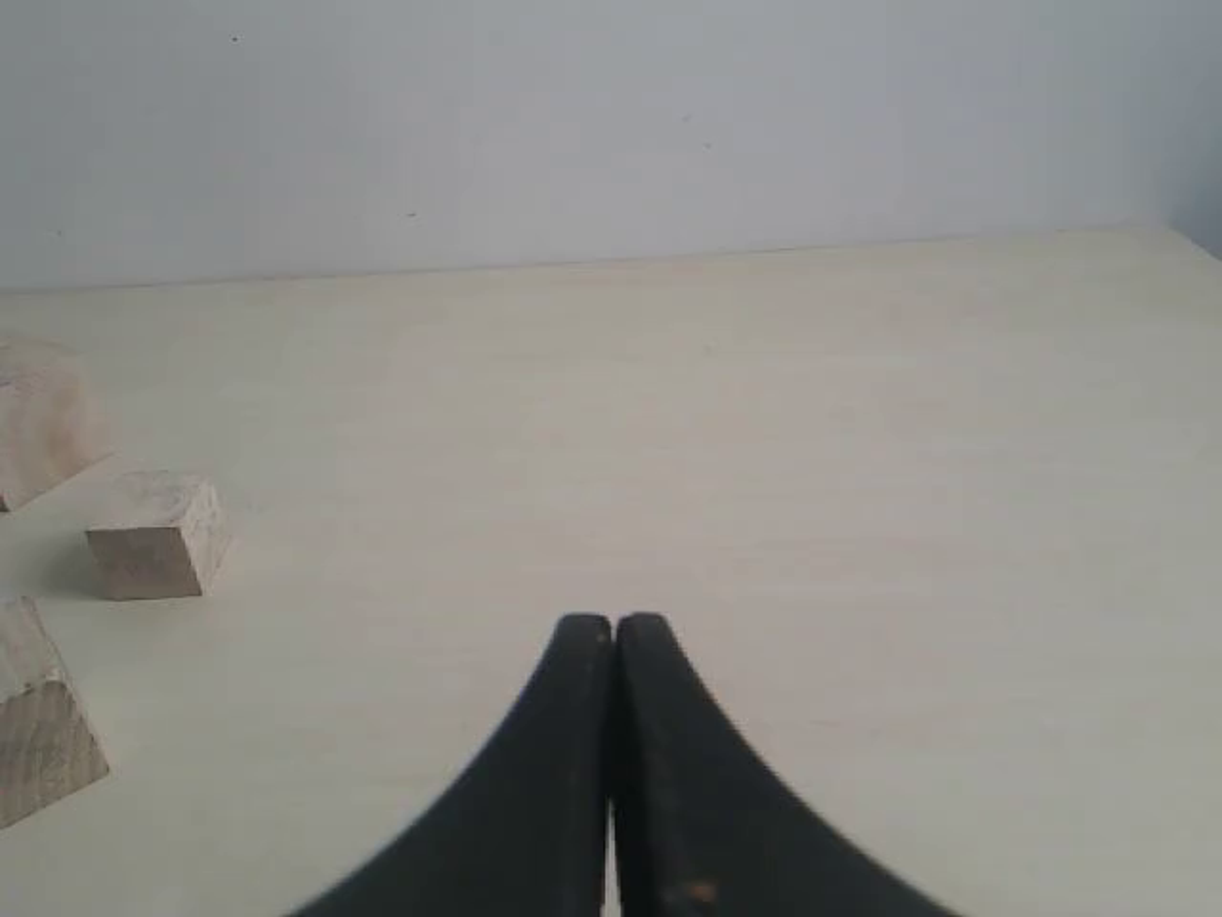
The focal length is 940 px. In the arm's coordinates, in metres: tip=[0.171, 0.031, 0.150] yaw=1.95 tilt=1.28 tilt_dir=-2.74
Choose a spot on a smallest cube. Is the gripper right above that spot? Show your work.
Smallest cube: pixel (157, 532)
Spot straight below the gripper: below the picture
Offset right in the picture ≈ -0.191 m
Offset up in the picture ≈ 0.205 m
Picture right, in the arm's axes = (cos(yaw), sin(yaw)) = (cos(1.95), sin(1.95)) = (-0.370, 0.929)
Picture up, in the arm's axes = (-sin(yaw), cos(yaw)) = (-0.929, -0.370)
Move = offset right × picture right + offset up × picture up = -0.191 × (-0.370, 0.929) + 0.205 × (-0.929, -0.370) = (-0.120, -0.253) m
New position = tip + move = (0.171, 0.031) + (-0.120, -0.253) = (0.051, -0.222) m
Distance to move = √((-0.120)² + (-0.253)²) = 0.280 m
Lined up (within 0.02 m)? 0.280 ≥ 0.02, so no
